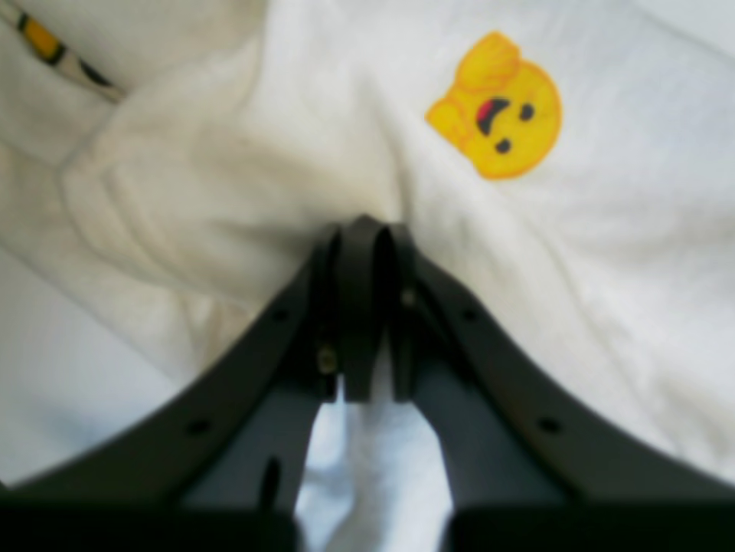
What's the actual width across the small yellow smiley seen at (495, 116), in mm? roughly 35 mm
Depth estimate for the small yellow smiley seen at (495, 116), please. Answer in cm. roughly 11.8 cm
